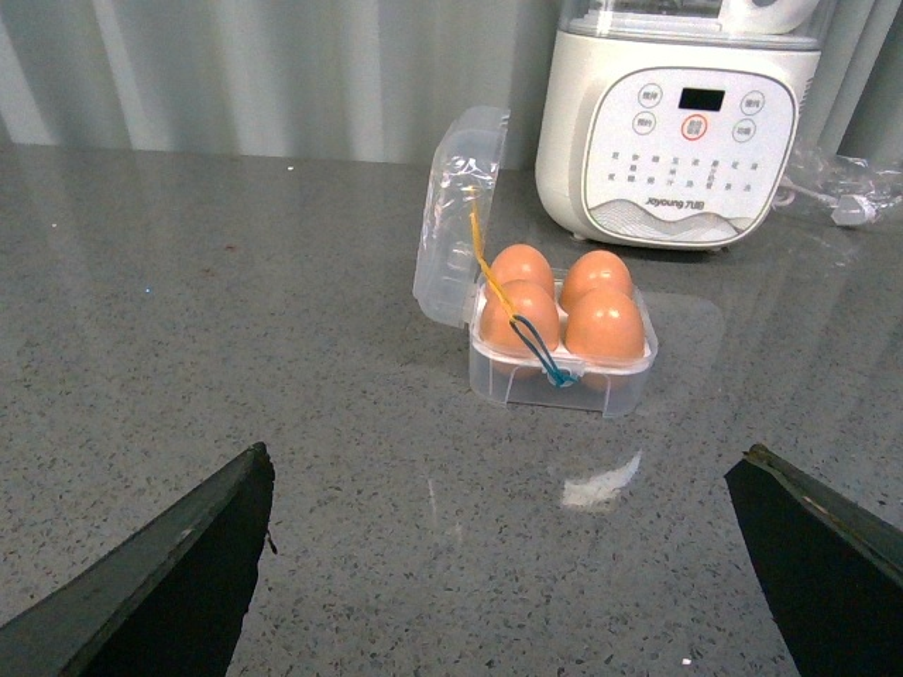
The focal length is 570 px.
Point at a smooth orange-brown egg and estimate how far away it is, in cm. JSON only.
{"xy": [597, 268], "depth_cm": 32.8}
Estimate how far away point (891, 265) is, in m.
0.507
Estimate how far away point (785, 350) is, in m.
0.375
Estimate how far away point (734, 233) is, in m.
0.458
